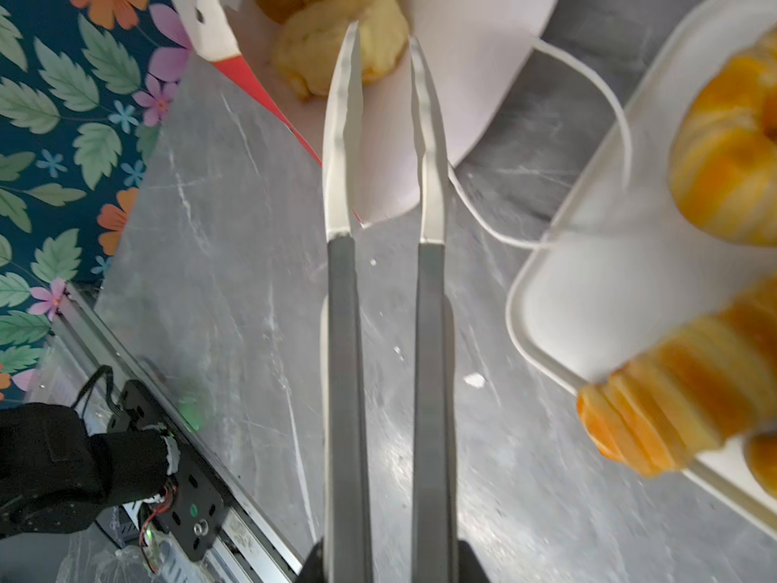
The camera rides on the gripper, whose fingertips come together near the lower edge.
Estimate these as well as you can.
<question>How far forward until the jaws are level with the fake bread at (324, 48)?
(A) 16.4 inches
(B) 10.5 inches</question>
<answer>B</answer>
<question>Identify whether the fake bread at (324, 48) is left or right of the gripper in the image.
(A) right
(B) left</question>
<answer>B</answer>
